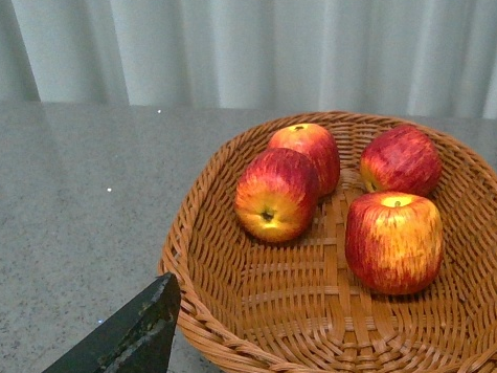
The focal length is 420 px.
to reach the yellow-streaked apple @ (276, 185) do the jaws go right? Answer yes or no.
No.

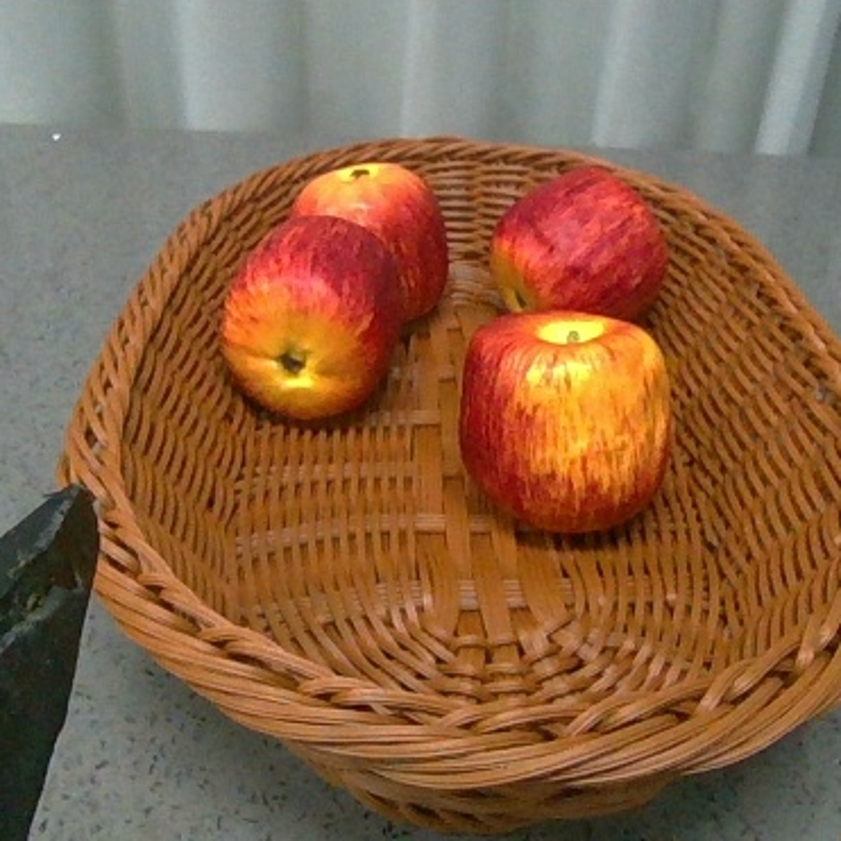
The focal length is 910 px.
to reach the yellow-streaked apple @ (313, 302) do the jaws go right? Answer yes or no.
No.

